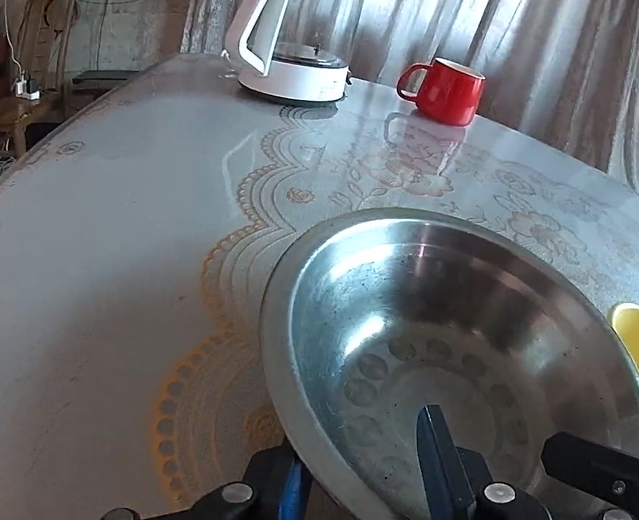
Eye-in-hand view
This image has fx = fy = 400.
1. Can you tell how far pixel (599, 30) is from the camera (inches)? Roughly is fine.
~44 in
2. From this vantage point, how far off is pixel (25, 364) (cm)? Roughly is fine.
~14 cm
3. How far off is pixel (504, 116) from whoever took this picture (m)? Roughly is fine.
~1.49 m
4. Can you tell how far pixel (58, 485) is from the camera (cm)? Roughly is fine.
~11 cm
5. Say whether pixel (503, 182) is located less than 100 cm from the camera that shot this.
yes
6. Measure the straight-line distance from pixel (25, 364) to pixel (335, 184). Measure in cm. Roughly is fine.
~25 cm
